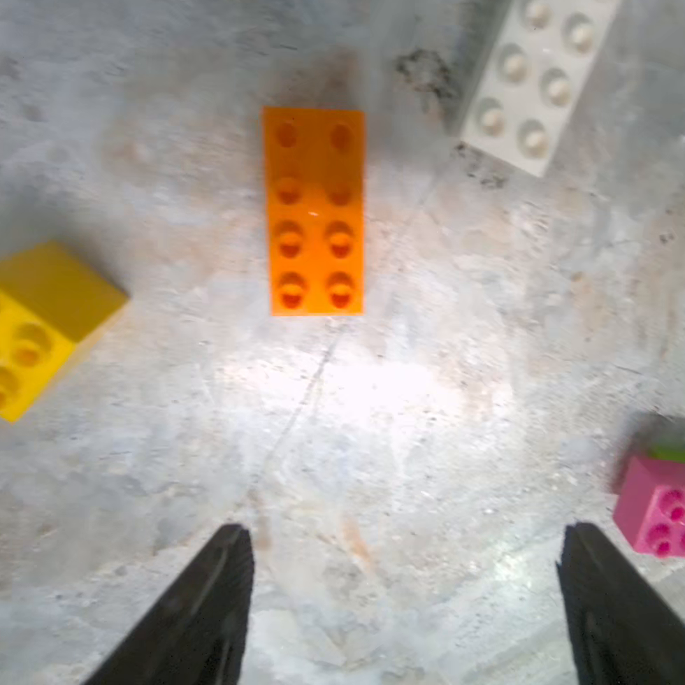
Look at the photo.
Question: Alignment to the orange brick @ column 314, row 141, two components please: lateral and vertical. Give it in millimeters.
Answer: 29mm to the left, 57mm up

Question: With depth held fixed, what translation aligns the gripper with the yellow brick @ column 30, row 310? Give it in millimeters.
Answer: 105mm to the left, 21mm up

Question: With respect to the gripper, is the pink square lego brick @ column 668, row 508 located on the left or on the right?
Answer: Right

Question: Forward gap along the gripper's pointing direction between gripper tips and the orange brick @ column 314, row 141? Give it in millimeters.
Answer: 87mm

